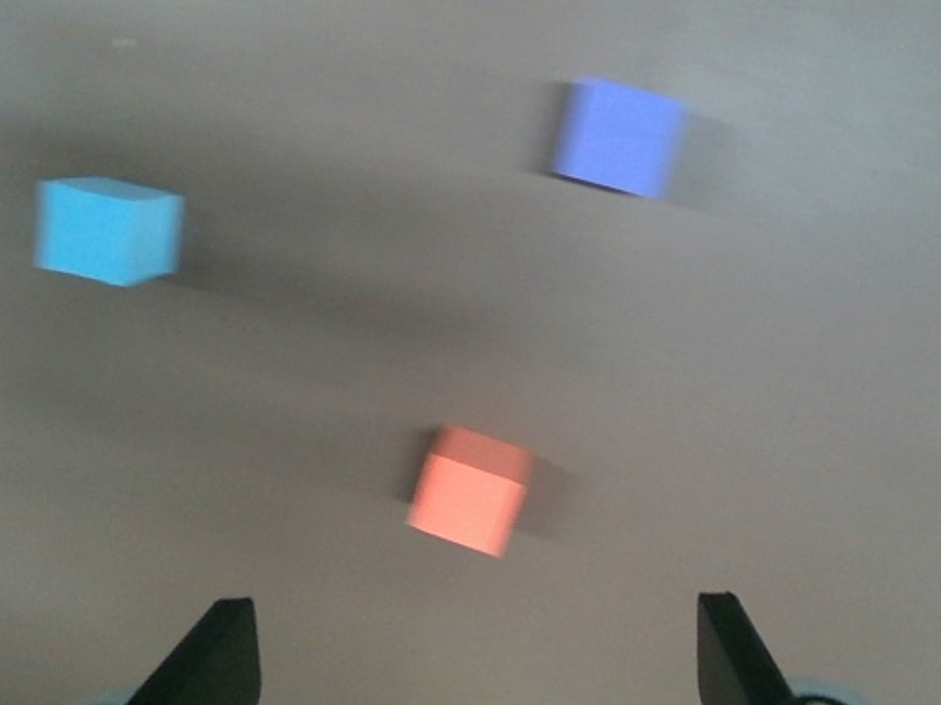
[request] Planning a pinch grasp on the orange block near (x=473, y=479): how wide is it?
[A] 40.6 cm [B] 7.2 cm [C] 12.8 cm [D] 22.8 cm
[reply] [B]
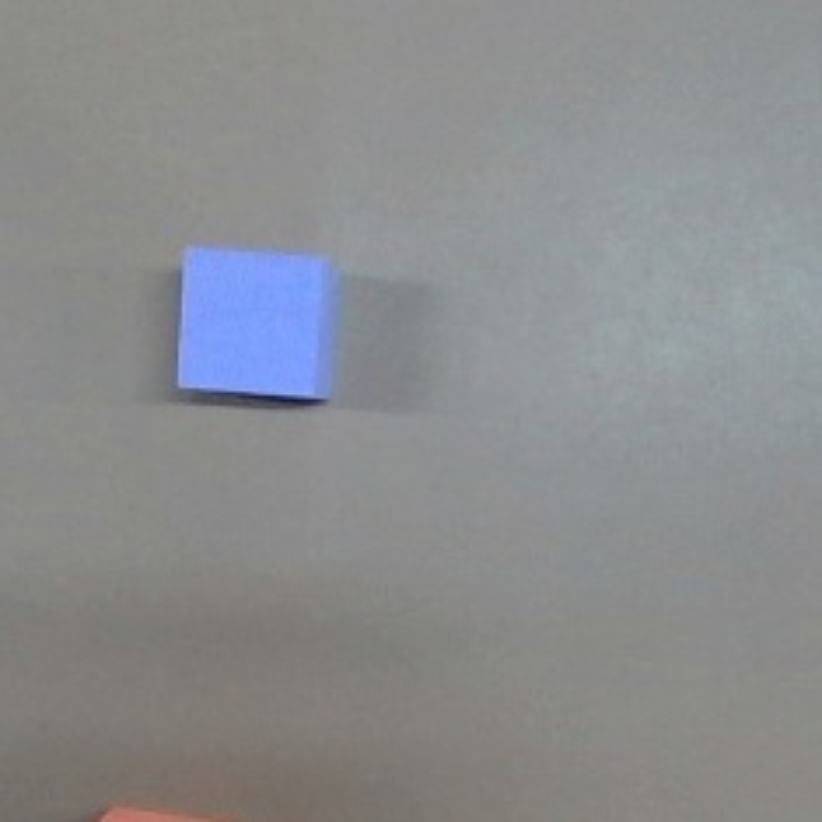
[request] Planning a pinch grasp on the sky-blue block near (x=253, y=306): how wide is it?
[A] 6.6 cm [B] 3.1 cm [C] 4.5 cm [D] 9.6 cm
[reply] [A]
